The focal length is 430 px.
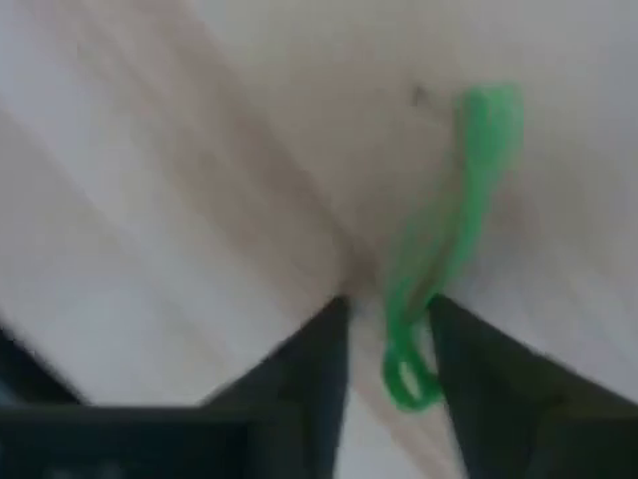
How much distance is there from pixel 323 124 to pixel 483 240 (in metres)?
0.04

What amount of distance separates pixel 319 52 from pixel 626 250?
0.08 m

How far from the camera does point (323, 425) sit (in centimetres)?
8.3

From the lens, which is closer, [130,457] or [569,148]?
[130,457]

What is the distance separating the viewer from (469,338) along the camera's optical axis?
84 millimetres

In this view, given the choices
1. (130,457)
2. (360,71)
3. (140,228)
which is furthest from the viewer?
(140,228)

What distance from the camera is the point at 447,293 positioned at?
0.09 m

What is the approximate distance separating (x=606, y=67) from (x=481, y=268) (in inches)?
1.74

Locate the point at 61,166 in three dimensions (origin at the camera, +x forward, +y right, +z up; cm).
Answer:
(9.4, -5.3, 1.5)

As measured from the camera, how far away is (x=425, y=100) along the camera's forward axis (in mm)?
78

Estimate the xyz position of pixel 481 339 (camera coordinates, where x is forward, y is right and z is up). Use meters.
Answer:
(0.080, 0.031, -0.019)

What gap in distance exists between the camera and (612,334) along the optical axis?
0.318ft

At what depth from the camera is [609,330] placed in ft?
0.32

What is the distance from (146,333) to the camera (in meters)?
0.11

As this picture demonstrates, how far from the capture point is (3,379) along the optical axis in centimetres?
12.0

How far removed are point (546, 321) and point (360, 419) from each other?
0.05 m

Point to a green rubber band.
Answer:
[440,240]

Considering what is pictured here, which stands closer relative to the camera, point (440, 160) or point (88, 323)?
point (440, 160)
